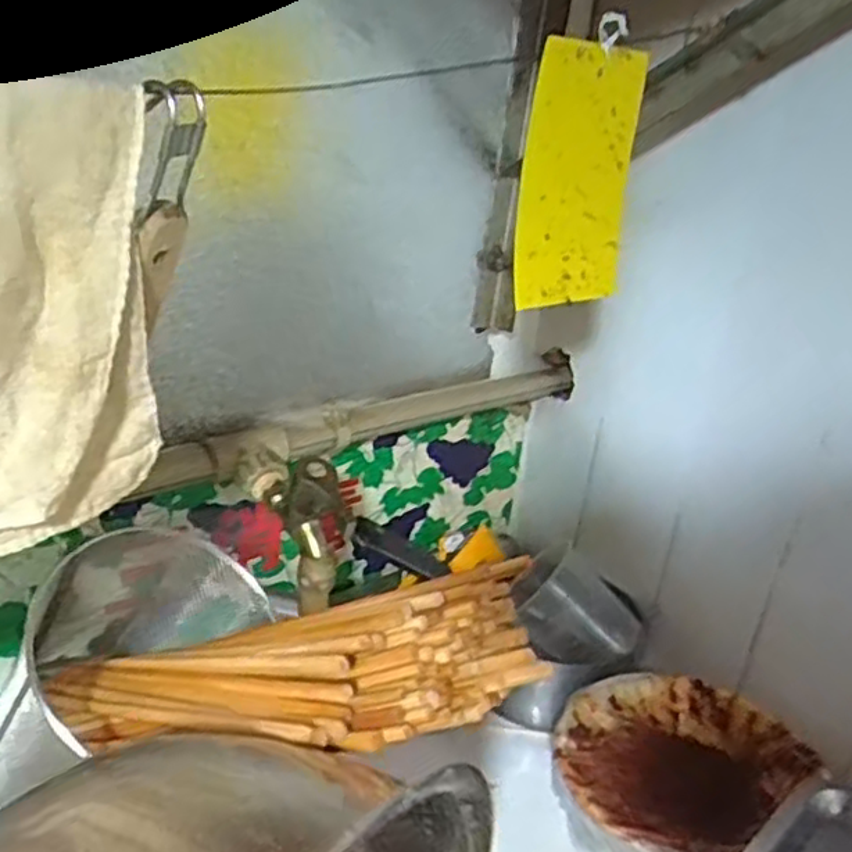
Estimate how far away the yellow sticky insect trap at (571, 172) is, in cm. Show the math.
Endpoints: (593, 40), (552, 307)
True size ~ 16.0 cm
Size in the image = sqrt((593 - 552)**2 + (307 - 40)**2) = 270 px
Focal length ~ 860 px
Depth = focal length * true size / size in the image = 860 * 16.0 / 270 = 51.0 cm
